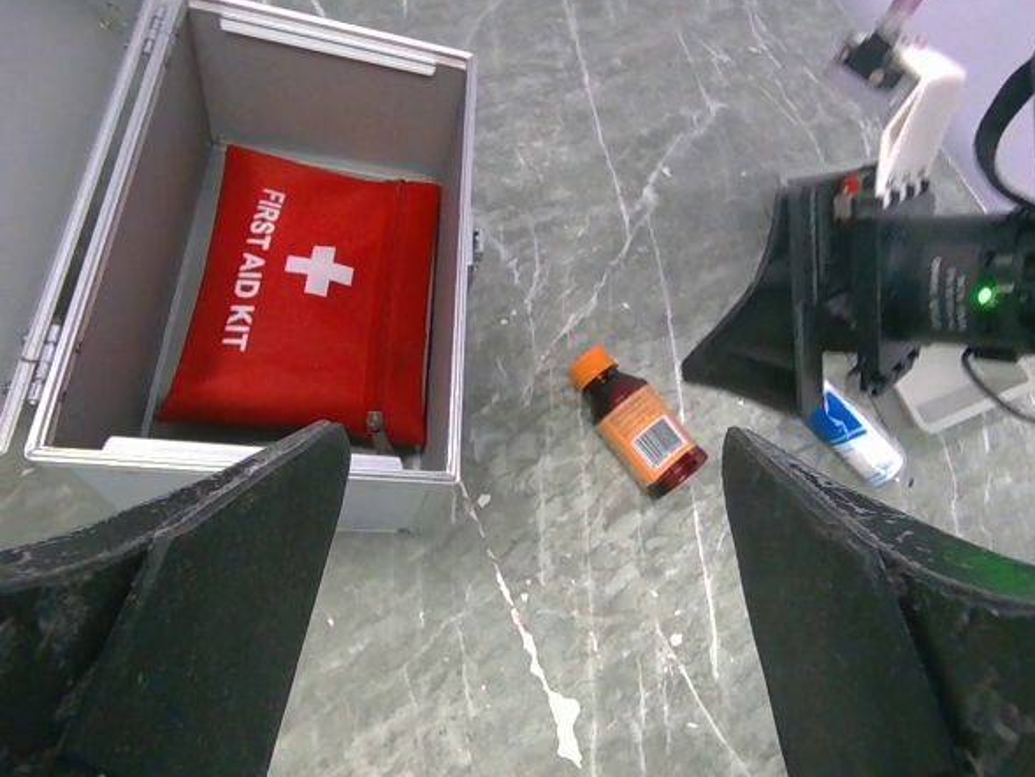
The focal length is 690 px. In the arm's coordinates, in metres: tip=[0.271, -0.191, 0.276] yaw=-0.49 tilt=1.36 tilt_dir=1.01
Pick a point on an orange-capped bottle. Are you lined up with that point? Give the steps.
Orange-capped bottle: at (645, 435)
Going straight down, the gripper lands at: (413, 607)
Error right in the picture ≈ 0.123 m
Error up in the picture ≈ 0.101 m
Picture right, in the arm's axes = (cos(yaw), sin(yaw)) = (cos(-0.49), sin(-0.49)) = (0.882, -0.471)
Picture up, in the arm's axes = (-sin(yaw), cos(yaw)) = (0.471, 0.882)
Move = error right · picture right + error up · picture up = 0.123 · (0.882, -0.471) + 0.101 · (0.471, 0.882) = (0.156, 0.031) m
Target = tip + move = (0.271, -0.191) + (0.156, 0.031) = (0.427, -0.160) m
Distance to move = √(0.156² + 0.031²) = 0.159 m
Lined up (within 0.02 m)? 0.159 ≥ 0.02, so no
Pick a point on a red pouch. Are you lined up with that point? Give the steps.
Red pouch: at (310, 320)
Going straight down, the gripper lands at: (413, 607)
Error right in the picture ≈ -0.077 m
Error up in the picture ≈ 0.139 m
Picture right, in the arm's axes = (cos(yaw), sin(yaw)) = (cos(-0.49), sin(-0.49)) = (0.882, -0.471)
Picture up, in the arm's axes = (-sin(yaw), cos(yaw)) = (0.471, 0.882)
Move = error right · picture right + error up · picture up = -0.077 · (0.882, -0.471) + 0.139 · (0.471, 0.882) = (-0.002, 0.159) m
Target = tip + move = (0.271, -0.191) + (-0.002, 0.159) = (0.269, -0.032) m
Distance to move = √((-0.002)² + 0.159²) = 0.159 m
Lined up (within 0.02 m)? 0.159 ≥ 0.02, so no
